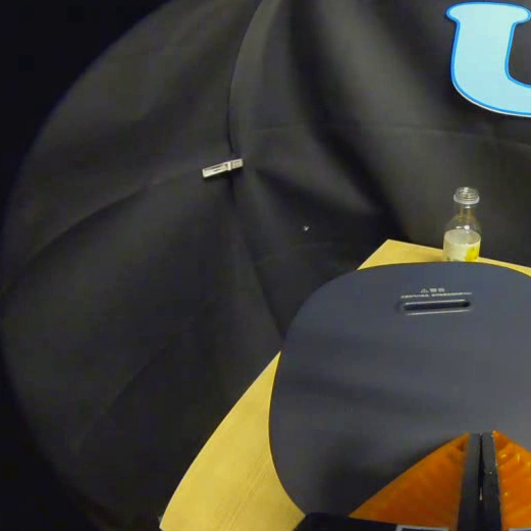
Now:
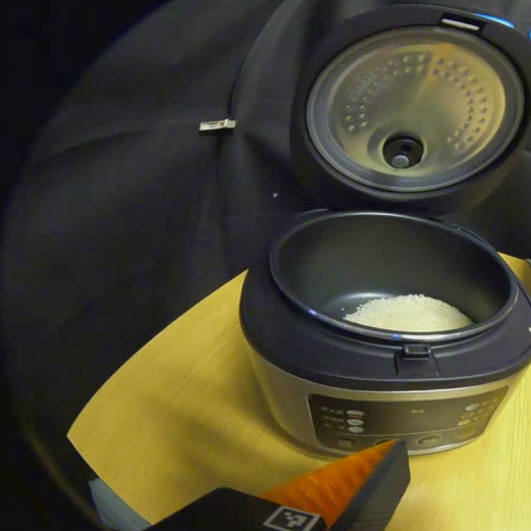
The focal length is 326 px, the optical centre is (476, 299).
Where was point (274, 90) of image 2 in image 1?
[275, 118]
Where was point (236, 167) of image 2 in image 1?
[257, 206]
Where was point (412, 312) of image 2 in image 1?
hidden
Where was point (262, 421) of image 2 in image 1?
hidden
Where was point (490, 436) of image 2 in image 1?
out of view
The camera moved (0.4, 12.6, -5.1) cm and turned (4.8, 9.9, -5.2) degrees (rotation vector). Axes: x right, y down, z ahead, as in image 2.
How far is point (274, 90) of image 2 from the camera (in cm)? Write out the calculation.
Match in image 1: (275, 118)
Lens distortion: too large to triangulate
Estimated depth ~ 52.9 cm
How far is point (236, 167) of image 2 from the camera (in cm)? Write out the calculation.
Match in image 1: (257, 206)
Lens distortion: too large to triangulate
Estimated depth ~ 60.2 cm
